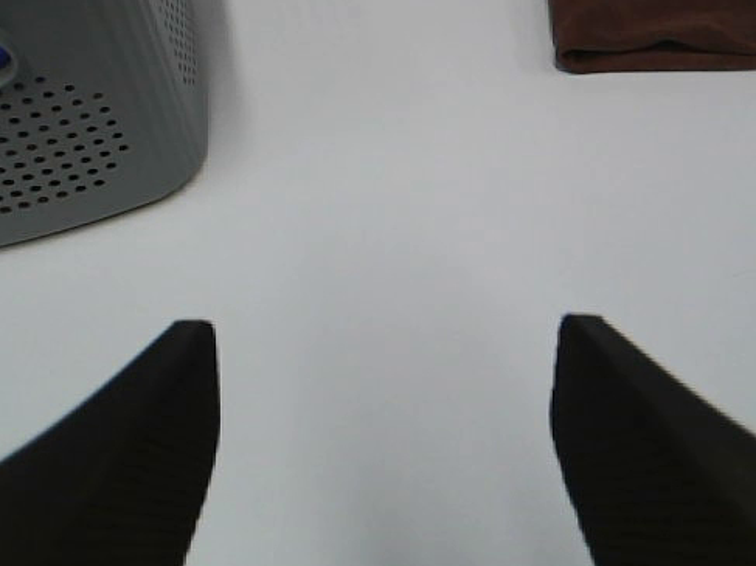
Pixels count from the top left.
Query: What about the basket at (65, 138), within 20 cm of the jaw tips?
Result: No.
